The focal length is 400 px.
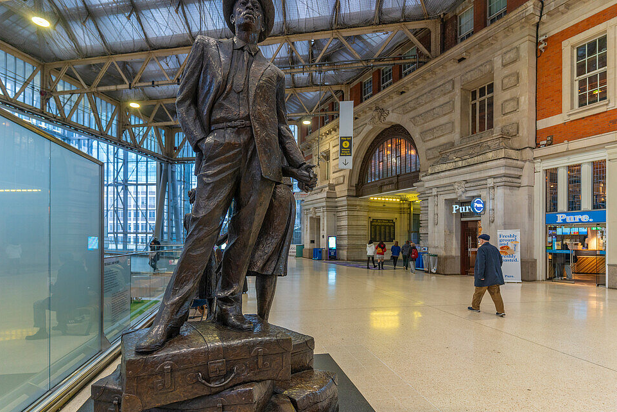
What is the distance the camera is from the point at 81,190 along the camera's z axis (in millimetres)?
3722

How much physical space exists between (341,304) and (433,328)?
242 centimetres

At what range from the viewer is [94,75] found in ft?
71.6

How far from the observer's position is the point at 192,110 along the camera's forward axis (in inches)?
99.8

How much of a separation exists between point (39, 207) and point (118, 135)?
80.6 feet

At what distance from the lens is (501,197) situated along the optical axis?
12.7 m

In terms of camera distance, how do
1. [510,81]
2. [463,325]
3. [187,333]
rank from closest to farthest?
[187,333]
[463,325]
[510,81]

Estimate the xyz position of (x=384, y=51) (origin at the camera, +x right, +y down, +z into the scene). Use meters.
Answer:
(4.07, -8.19, 20.77)

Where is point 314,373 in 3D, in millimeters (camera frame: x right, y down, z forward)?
(45, 1141, 2735)

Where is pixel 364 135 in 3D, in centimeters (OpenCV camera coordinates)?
(328, -405, 2274)

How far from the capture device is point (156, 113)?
31.2 meters

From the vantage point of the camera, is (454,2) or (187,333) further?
(454,2)

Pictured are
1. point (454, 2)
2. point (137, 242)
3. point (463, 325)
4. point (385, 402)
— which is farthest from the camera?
point (137, 242)

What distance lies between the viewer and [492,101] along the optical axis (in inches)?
587

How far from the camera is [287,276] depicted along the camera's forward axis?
13667mm

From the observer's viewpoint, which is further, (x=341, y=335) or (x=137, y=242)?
(x=137, y=242)

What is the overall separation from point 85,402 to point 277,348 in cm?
168

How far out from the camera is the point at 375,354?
433 cm

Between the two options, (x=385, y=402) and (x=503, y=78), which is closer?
(x=385, y=402)

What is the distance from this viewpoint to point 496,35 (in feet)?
44.7

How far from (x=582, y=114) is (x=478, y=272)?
784 centimetres

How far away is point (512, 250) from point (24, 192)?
1272 cm

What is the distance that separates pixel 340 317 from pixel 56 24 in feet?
51.9
